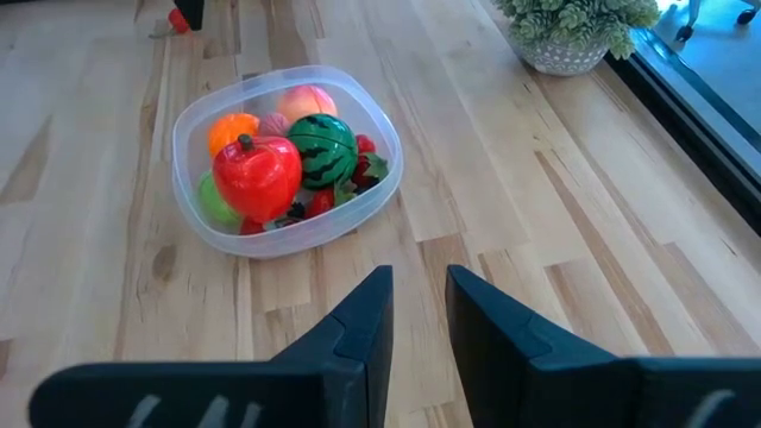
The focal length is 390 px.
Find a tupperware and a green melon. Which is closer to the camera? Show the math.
Tupperware: at (252, 95), depth ≈ 34.9 cm
Green melon: at (321, 136), depth ≈ 28.5 cm
Depths: 28.5 < 34.9
Answer: green melon
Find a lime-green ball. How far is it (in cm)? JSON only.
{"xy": [218, 209], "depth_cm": 28.5}
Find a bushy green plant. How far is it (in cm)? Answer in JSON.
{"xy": [574, 23], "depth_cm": 34.0}
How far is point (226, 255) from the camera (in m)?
0.31
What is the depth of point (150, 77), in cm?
42.8
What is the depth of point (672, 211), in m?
0.33
